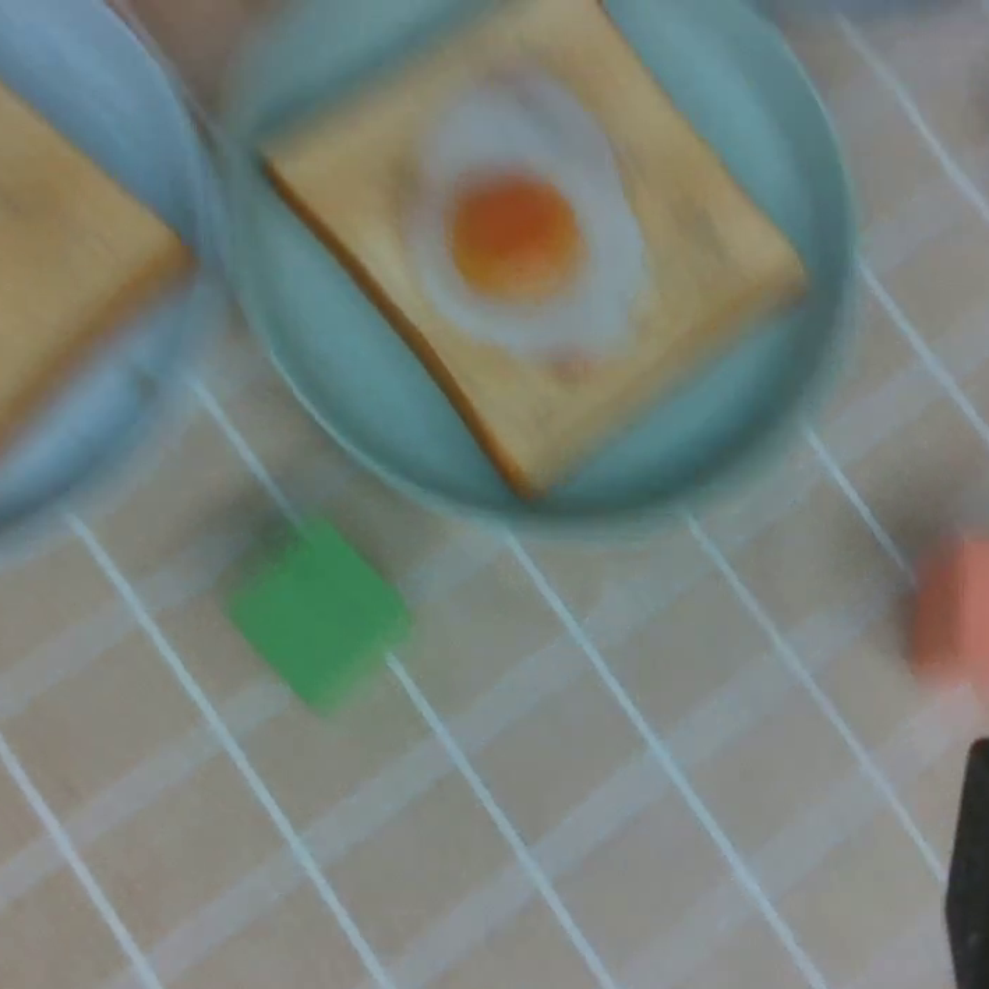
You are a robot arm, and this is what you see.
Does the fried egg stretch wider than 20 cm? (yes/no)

no

